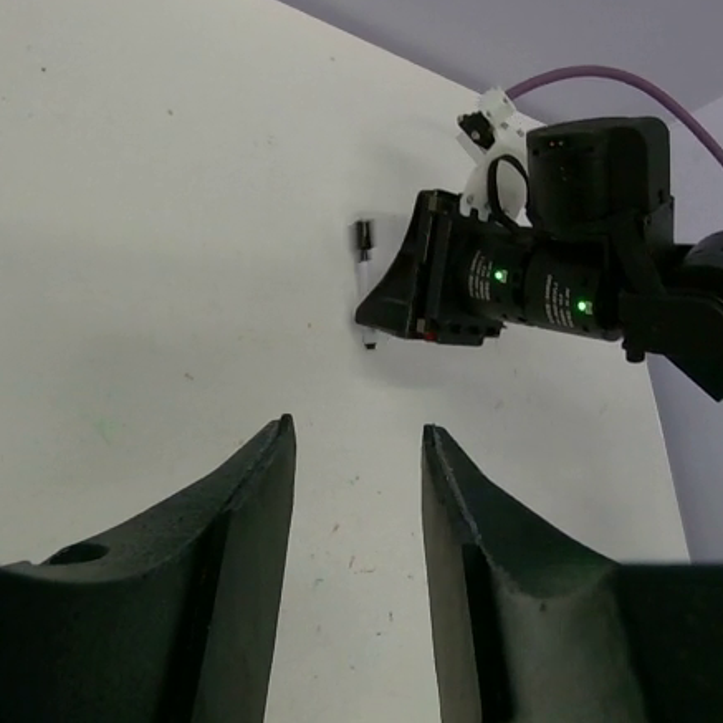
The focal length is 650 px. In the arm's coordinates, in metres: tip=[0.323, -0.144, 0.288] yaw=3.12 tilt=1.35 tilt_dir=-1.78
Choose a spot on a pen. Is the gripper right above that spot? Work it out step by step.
Pen: pixel (363, 230)
Going straight down, the gripper lands at: (47, 544)
Gap right in the picture: about 0.189 m
Gap up in the picture: about 0.271 m
Picture right, in the arm's axes = (cos(yaw), sin(yaw)) = (cos(3.12), sin(3.12)) = (-1.000, 0.022)
Picture up, in the arm's axes = (-sin(yaw), cos(yaw)) = (-0.022, -1.000)
Move = gap right * picture right + gap up * picture up = 0.189 * (-1.000, 0.022) + 0.271 * (-0.022, -1.000) = (-0.195, -0.267) m
Goal = tip + move = (0.323, -0.144) + (-0.195, -0.267) = (0.128, -0.411) m
Distance to move = sqrt((-0.195)^2 + (-0.267)^2) = 0.331 m
Lined up (within 0.02 m)? 0.331 >= 0.02, so no
